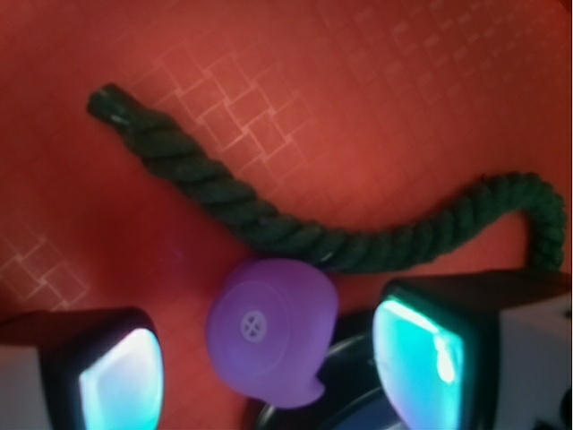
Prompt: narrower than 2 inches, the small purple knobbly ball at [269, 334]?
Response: yep

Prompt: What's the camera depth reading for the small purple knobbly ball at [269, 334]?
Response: 2.4 inches

